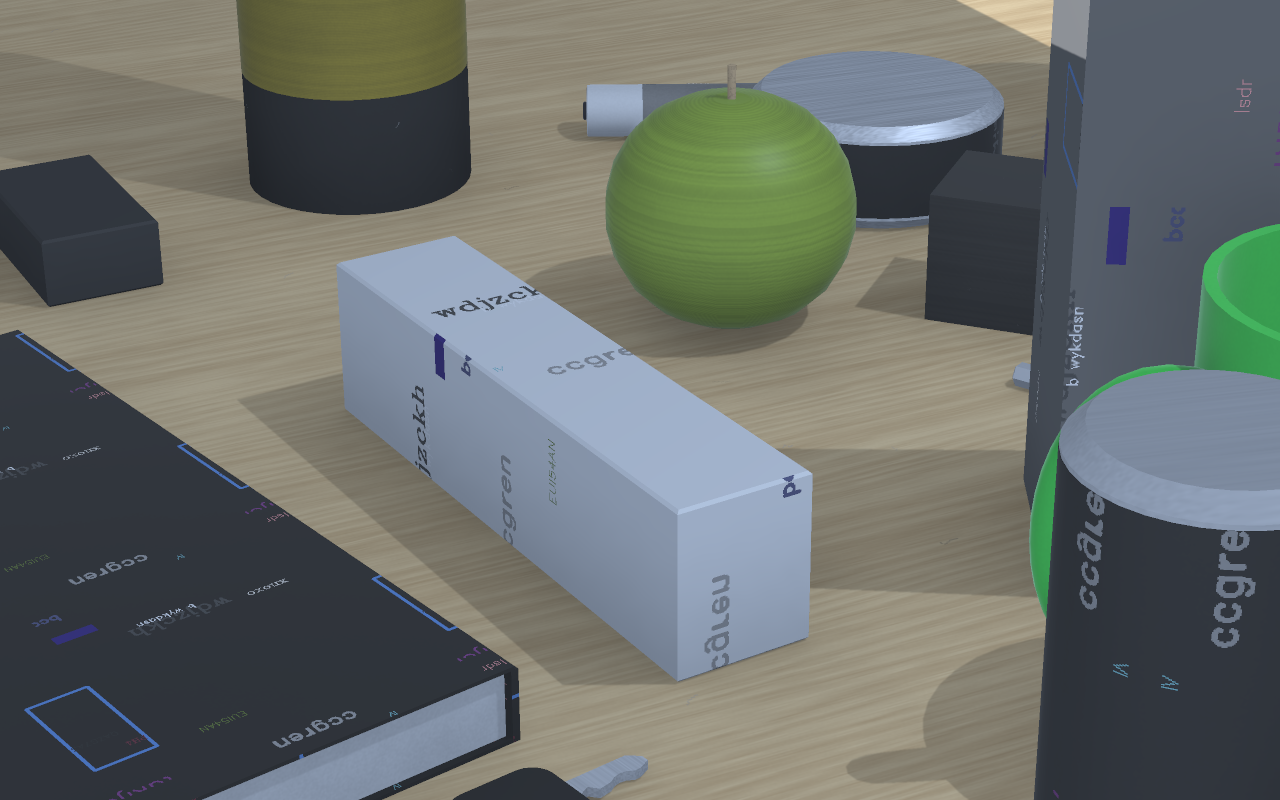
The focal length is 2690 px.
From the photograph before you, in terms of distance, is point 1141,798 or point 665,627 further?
point 665,627

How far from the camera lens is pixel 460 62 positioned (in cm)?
89.5

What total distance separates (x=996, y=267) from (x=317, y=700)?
0.29m

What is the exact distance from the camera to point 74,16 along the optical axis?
108.6 centimetres

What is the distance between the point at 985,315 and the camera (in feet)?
2.63

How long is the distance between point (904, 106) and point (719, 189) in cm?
13.7

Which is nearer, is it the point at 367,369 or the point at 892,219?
the point at 367,369

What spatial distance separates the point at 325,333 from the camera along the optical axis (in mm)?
804

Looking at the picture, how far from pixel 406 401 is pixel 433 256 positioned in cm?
4.6

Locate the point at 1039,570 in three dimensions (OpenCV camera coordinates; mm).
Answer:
(85, 36, 569)

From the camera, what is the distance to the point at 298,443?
738mm

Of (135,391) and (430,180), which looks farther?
(430,180)

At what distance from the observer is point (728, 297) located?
77.4cm

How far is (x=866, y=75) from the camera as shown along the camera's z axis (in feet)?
2.98

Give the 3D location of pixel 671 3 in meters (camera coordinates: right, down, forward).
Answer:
(0.013, -0.162, 1.097)

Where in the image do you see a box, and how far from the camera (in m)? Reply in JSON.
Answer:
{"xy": [580, 455], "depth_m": 0.638}

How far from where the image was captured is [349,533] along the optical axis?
691mm

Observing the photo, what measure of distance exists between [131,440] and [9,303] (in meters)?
0.15
